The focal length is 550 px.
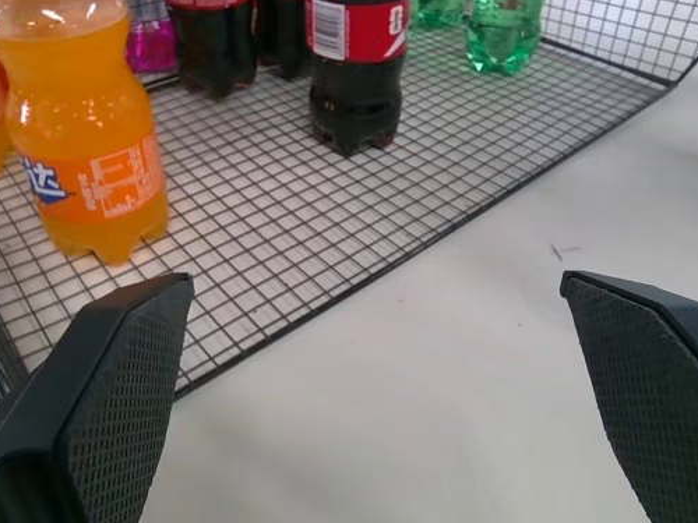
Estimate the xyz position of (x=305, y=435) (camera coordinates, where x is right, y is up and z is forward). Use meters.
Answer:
(-0.017, -0.066, 0.208)

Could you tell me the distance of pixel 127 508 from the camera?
0.07 m

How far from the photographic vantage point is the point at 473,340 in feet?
0.80

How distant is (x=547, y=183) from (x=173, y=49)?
27.0 centimetres

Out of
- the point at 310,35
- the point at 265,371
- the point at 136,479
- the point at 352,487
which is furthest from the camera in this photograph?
the point at 310,35

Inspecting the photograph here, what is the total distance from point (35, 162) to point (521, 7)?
35.3 cm

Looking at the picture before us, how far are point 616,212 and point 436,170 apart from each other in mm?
106

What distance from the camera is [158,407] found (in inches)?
3.33

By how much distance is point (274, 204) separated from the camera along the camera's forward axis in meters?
0.31

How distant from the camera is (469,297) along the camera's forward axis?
0.26 metres

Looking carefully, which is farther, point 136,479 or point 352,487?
point 352,487

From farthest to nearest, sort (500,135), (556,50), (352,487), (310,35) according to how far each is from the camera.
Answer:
(556,50) → (500,135) → (310,35) → (352,487)

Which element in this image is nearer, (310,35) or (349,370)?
(349,370)

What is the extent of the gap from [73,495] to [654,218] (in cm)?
33.1

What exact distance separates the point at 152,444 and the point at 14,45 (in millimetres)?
184

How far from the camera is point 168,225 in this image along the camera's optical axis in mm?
295

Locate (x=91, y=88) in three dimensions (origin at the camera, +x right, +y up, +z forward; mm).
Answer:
(-105, 70, 214)

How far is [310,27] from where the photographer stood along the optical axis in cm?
30.4

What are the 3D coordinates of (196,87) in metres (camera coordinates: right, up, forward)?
(-0.111, 0.127, 0.389)

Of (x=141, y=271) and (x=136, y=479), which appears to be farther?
(x=141, y=271)

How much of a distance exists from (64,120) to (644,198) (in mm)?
313

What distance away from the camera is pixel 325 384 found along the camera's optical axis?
0.23 m

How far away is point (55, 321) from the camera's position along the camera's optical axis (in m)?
0.24
